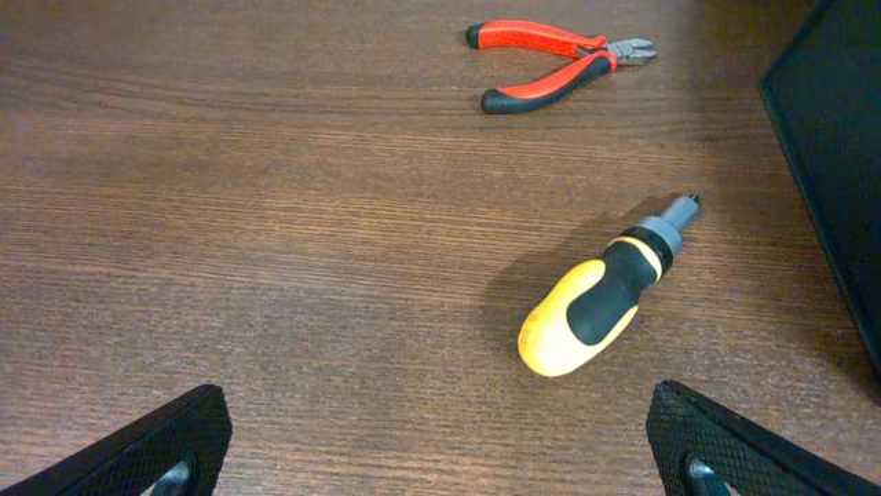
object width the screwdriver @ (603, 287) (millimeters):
26
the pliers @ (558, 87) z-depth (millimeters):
243
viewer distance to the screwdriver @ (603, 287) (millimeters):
168
